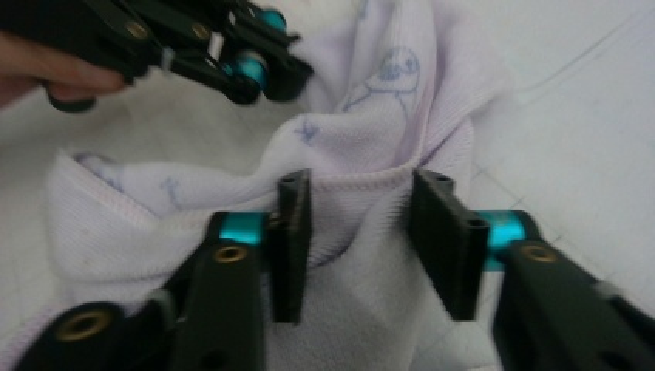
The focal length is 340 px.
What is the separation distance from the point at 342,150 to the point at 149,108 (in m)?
0.16

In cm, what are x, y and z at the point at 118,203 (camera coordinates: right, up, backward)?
(-6.5, -0.6, -10.5)

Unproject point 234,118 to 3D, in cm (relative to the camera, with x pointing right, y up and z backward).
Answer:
(-5.3, 3.8, -19.3)

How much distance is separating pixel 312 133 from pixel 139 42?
2.84 inches

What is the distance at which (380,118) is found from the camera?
4.27 inches

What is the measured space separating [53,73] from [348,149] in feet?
0.41

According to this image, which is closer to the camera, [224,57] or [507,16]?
[224,57]

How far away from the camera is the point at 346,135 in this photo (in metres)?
0.11

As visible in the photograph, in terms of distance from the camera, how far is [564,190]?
5.43 inches

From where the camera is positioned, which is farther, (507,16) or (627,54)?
(507,16)

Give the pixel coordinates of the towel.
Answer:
(371,255)

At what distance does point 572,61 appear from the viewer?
0.547 ft

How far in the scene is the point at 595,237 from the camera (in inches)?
5.03

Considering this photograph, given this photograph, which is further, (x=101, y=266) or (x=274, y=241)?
(x=101, y=266)

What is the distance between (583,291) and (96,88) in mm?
180

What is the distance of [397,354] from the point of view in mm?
91

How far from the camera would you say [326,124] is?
0.353 ft

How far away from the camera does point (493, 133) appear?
0.16 m
